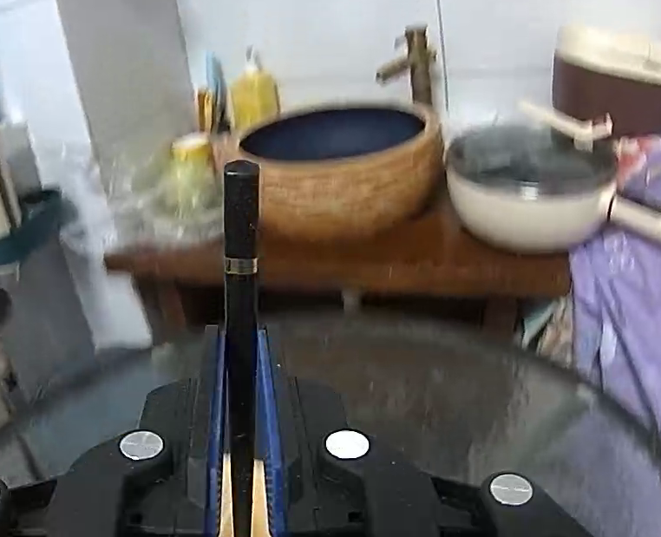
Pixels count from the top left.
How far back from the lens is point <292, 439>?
8.9 cm.

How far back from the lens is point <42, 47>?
78.4 cm.

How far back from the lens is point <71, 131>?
86.5 cm.

